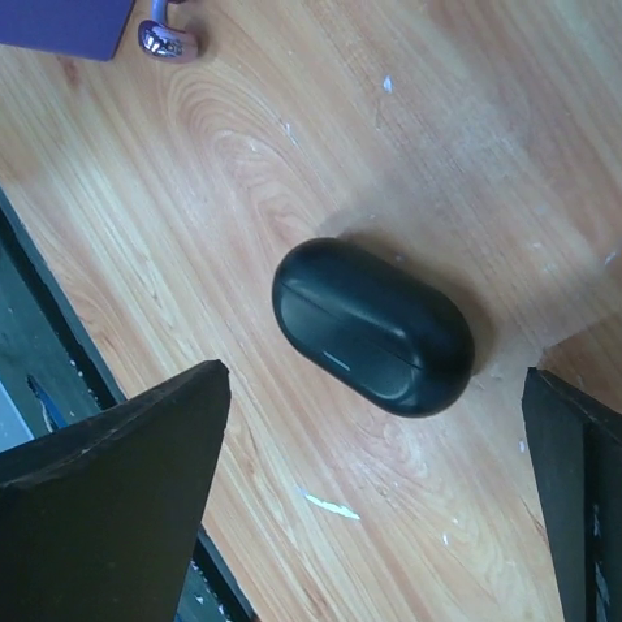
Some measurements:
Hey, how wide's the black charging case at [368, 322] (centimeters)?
3.6
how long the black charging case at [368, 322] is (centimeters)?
6.3
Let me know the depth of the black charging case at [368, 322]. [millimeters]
149
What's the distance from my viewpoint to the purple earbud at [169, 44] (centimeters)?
17.1
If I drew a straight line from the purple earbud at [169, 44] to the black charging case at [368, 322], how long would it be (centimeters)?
10.8
